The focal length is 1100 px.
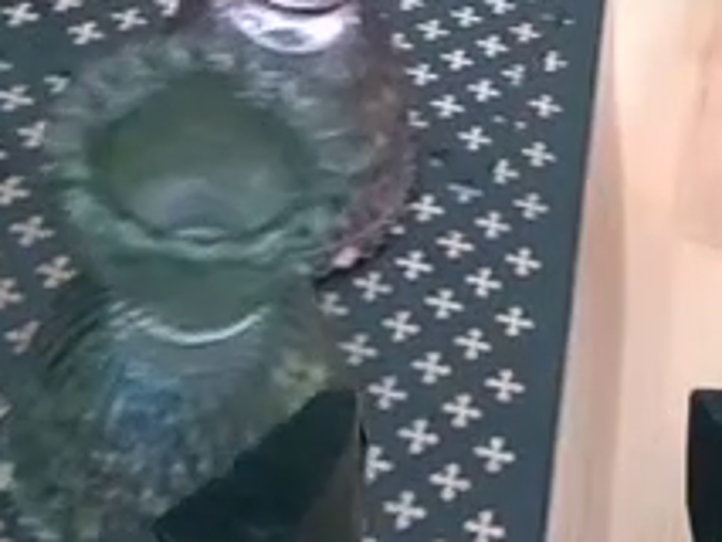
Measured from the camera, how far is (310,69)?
208 mm

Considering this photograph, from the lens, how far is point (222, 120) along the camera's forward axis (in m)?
0.15

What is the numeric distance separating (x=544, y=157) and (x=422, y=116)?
0.103 feet

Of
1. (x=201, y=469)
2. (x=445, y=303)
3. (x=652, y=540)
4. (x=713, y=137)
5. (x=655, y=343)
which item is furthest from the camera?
(x=713, y=137)

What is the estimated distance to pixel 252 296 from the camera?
149 millimetres

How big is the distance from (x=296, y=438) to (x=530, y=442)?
14.0 centimetres

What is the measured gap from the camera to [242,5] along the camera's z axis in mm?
203

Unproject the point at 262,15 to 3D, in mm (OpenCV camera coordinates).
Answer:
(-18, -47, 202)

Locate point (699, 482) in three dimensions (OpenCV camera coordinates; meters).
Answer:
(0.031, 0.019, 0.099)

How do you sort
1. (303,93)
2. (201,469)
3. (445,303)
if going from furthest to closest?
(445,303) → (201,469) → (303,93)

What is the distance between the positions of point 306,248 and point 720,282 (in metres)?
0.32

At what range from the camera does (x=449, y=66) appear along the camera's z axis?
27.7 cm

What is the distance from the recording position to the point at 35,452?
0.19m

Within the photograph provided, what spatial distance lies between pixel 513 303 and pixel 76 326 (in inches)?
3.90

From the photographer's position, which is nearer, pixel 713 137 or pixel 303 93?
pixel 303 93

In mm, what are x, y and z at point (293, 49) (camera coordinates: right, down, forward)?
(-12, -41, 205)

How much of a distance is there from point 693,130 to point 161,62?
36.6 centimetres

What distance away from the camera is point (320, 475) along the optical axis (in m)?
0.09

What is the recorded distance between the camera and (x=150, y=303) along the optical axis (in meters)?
0.15

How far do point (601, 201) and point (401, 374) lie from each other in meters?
0.23

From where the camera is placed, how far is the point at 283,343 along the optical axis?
0.18 metres

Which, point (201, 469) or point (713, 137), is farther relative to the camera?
point (713, 137)
